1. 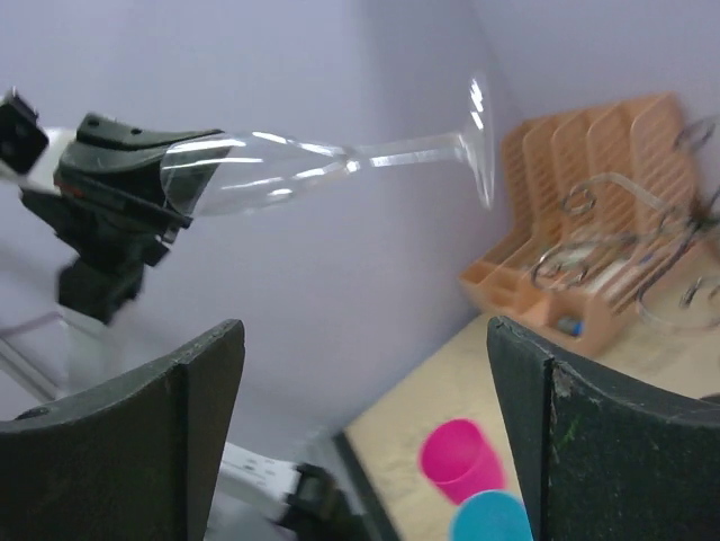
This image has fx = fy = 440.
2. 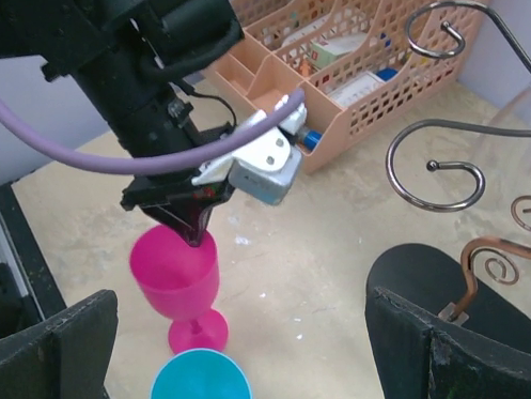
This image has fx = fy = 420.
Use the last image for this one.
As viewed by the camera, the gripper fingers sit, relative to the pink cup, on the right.
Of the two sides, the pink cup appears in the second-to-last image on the right.
